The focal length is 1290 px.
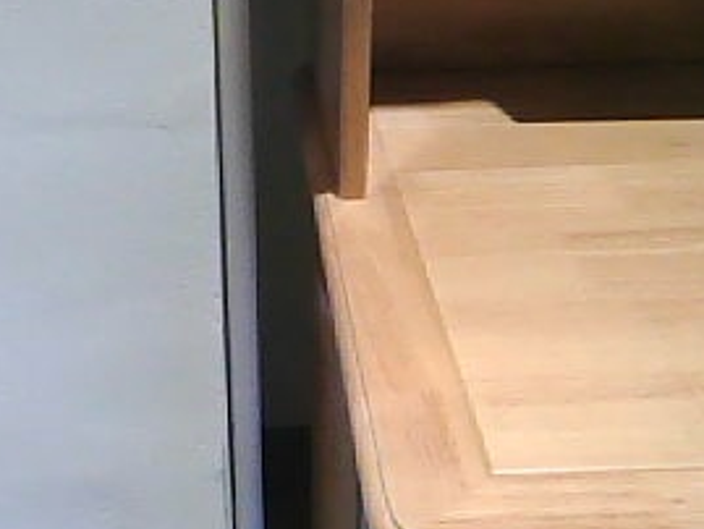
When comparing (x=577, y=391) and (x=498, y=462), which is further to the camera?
(x=577, y=391)

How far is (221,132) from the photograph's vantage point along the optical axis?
685mm

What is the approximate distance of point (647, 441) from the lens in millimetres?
504

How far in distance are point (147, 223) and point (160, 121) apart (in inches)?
2.31

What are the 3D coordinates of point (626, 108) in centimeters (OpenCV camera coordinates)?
(17.4, -9.8, 84.2)

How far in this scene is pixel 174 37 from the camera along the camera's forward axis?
656 mm

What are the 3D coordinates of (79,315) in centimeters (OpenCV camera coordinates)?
(-15.2, 2.9, 72.1)

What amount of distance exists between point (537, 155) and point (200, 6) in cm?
22.9

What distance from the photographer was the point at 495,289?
0.617m

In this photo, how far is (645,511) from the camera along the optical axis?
1.523 feet

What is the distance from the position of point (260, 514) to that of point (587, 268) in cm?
28.6

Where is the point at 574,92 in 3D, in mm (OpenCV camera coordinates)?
(145, -111, 868)

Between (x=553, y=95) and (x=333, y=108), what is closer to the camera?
(x=333, y=108)

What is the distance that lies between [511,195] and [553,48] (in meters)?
0.228

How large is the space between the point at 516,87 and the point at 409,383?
1.269 feet

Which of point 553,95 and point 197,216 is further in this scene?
point 553,95

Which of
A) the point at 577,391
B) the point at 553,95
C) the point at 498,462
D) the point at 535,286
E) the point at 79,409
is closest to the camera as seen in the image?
the point at 498,462

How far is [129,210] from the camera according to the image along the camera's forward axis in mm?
696

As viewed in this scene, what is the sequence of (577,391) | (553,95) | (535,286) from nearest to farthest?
1. (577,391)
2. (535,286)
3. (553,95)

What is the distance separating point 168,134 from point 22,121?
7.5cm

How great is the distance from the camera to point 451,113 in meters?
0.832

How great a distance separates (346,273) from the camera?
0.633 meters

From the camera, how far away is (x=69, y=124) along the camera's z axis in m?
0.671
